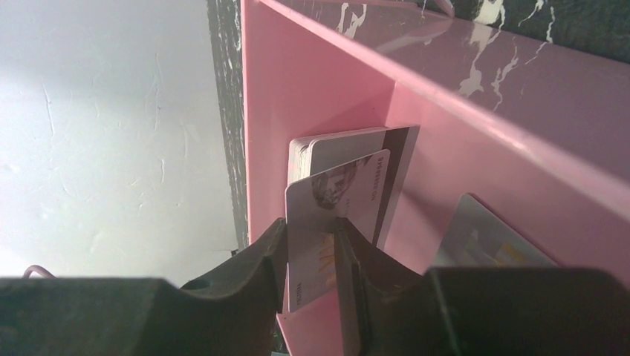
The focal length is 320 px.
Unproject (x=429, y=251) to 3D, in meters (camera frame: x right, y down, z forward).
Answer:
(0.054, 0.033, 0.152)

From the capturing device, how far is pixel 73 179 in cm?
67.3

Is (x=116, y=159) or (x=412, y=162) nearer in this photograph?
(x=412, y=162)

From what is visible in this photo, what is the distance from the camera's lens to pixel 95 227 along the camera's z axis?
0.723 m

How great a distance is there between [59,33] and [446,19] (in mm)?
733

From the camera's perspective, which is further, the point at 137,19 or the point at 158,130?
the point at 158,130

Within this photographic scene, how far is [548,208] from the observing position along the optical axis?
3.83 inches

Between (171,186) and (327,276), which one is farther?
(171,186)

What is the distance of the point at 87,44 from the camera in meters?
0.607

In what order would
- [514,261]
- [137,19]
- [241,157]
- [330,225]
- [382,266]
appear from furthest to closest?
[137,19] → [241,157] → [330,225] → [514,261] → [382,266]

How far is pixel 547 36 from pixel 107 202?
0.826 metres

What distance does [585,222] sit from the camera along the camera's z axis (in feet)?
0.292

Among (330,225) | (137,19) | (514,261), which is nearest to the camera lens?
(514,261)

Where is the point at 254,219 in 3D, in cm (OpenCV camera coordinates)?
(-3.1, 2.0, 16.3)

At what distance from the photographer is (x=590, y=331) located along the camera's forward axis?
28 millimetres

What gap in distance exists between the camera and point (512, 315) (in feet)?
0.095

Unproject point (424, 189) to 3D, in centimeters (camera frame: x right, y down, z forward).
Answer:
(5.0, 0.4, 14.8)

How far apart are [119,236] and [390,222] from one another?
0.776 meters

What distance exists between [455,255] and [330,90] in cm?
9.0

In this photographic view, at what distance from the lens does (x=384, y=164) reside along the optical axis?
5.59 inches

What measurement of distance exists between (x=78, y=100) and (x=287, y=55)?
2.272 feet

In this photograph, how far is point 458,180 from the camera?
0.129m

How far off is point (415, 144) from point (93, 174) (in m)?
0.750
